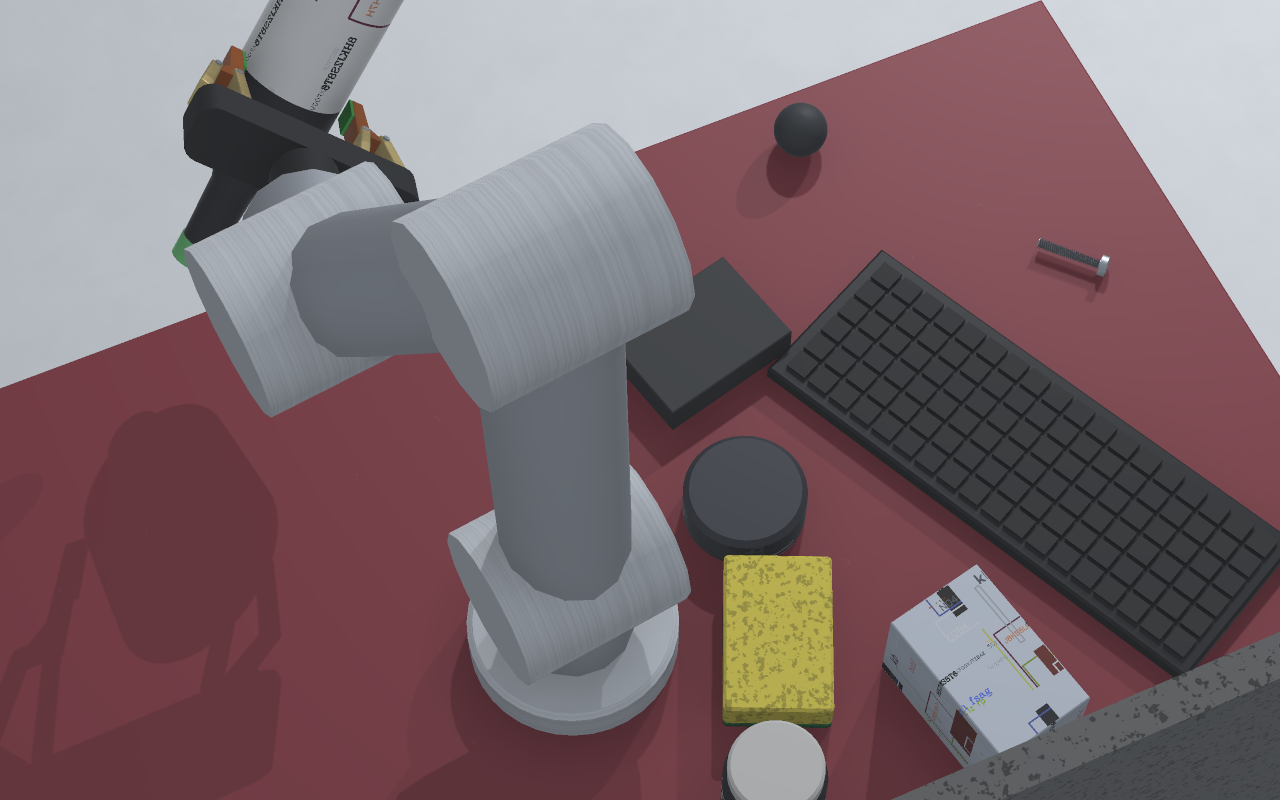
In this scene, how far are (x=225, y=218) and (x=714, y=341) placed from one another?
1.145ft

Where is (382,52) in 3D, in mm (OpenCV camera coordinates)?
(-297, -401, 2946)

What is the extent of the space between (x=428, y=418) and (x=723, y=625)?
267 mm

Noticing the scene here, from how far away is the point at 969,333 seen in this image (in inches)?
71.22

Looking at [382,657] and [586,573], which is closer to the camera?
[586,573]

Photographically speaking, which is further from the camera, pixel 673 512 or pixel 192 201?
pixel 192 201

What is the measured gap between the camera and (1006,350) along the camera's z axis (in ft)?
5.91

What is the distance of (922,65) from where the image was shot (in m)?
1.94

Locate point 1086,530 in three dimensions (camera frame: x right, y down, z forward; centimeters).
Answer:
(30.3, 8.9, 173.7)

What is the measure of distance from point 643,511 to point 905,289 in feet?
1.14

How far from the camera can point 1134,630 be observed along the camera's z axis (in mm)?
1706

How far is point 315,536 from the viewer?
175.7cm

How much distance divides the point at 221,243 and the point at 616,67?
154.8 centimetres

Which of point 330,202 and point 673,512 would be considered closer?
point 330,202

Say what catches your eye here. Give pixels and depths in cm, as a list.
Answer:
- box (979, 670): 162.6 cm
- bolt (1076, 256): 184.6 cm

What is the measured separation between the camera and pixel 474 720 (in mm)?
1694

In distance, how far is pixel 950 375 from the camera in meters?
1.80

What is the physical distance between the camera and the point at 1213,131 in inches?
113.70
